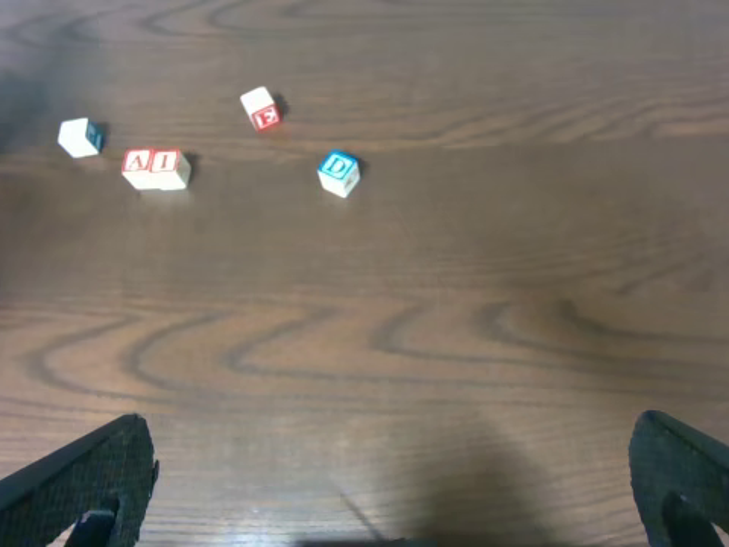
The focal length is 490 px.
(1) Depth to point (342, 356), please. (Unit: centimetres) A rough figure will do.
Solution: That's 44 centimetres.
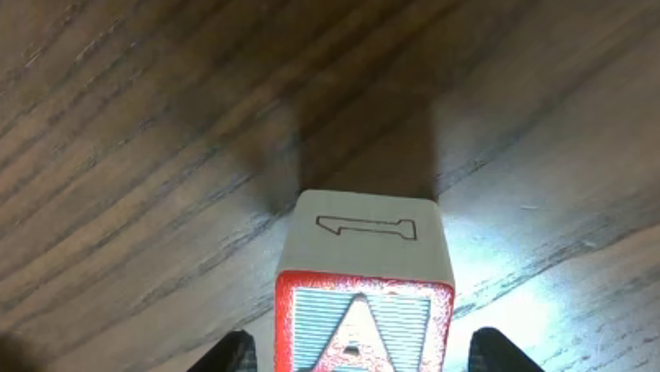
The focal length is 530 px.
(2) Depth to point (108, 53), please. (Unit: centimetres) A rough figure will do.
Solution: That's 11 centimetres.
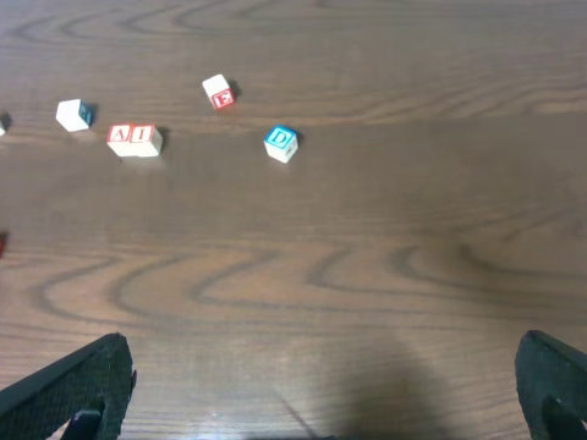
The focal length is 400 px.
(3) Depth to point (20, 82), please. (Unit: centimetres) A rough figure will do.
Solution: That's 65 centimetres.
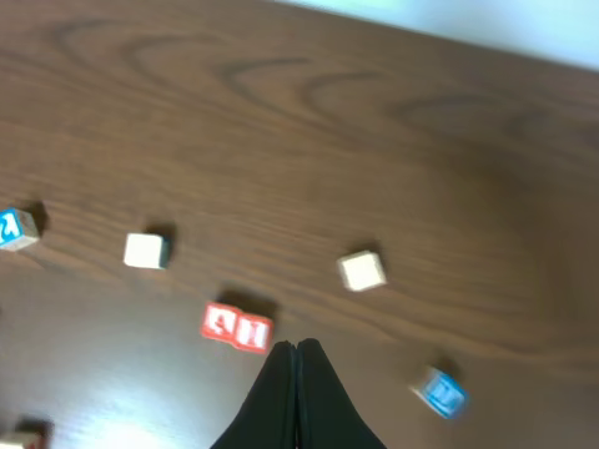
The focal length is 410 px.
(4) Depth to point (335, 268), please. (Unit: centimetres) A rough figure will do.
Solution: That's 42 centimetres.
